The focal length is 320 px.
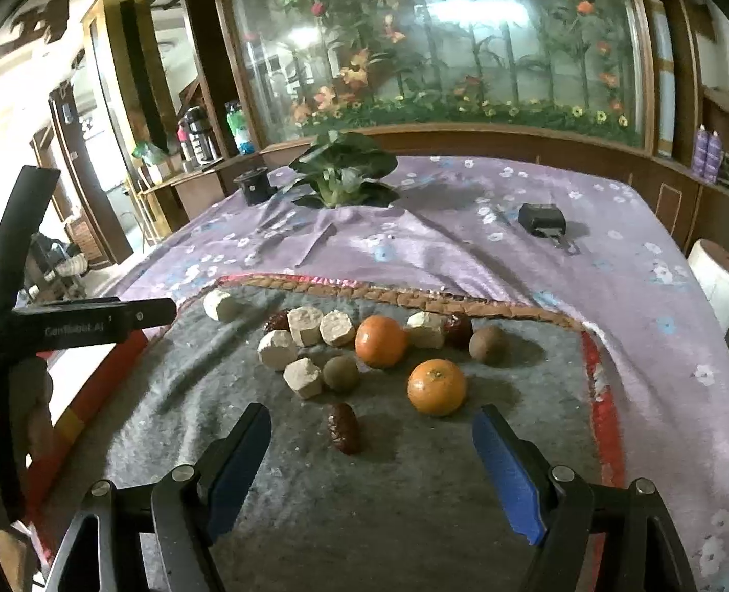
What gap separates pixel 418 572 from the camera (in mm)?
103

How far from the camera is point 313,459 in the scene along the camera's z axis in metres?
0.163

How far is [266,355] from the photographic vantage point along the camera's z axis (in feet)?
0.700

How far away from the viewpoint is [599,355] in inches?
6.63

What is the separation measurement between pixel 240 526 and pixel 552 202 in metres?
0.506

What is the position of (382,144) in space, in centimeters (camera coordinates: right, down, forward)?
(7.5, -64.5, 122.8)

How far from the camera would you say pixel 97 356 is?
27.0cm

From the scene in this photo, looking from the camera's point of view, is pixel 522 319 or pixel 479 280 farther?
pixel 479 280

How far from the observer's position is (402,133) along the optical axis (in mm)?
1170

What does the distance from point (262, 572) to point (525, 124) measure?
1.394m

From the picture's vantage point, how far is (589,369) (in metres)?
0.162

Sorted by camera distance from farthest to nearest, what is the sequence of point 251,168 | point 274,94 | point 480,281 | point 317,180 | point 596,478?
point 251,168, point 274,94, point 317,180, point 480,281, point 596,478

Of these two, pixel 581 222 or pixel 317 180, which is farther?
pixel 317 180

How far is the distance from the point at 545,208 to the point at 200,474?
1.269 feet

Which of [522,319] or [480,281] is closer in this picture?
[522,319]

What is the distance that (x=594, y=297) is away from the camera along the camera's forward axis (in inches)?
8.92

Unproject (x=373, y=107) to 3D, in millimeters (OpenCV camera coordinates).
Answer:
(37, -829, 1205)

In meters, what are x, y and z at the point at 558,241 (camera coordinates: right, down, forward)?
(0.217, -0.066, 0.303)

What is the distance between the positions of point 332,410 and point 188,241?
1.587ft

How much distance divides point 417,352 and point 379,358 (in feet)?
0.104

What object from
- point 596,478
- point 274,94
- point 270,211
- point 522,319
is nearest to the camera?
point 596,478

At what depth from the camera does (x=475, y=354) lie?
7.49 inches

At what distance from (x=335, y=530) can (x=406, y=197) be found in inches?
16.88
